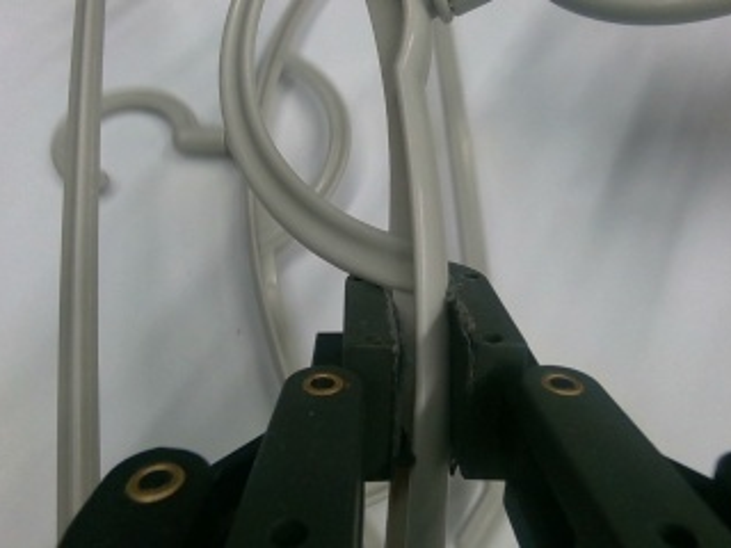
Query: Assess if the point at x=515, y=99 is at a larger distance from the camera than the point at x=366, y=355.
Options: Yes | No
Result: Yes
Query: Assess if the point at x=19, y=441 is at a larger distance from the camera than the point at x=94, y=204.
Options: No | Yes
Result: No
Query: Assess if the point at x=23, y=325 is at a larger distance from the camera than the point at x=453, y=313.
Options: Yes | No
Result: Yes
Query: Report the depth value at the point at x=177, y=309.
Options: 413 mm | 101 mm | 836 mm | 204 mm
Result: 204 mm
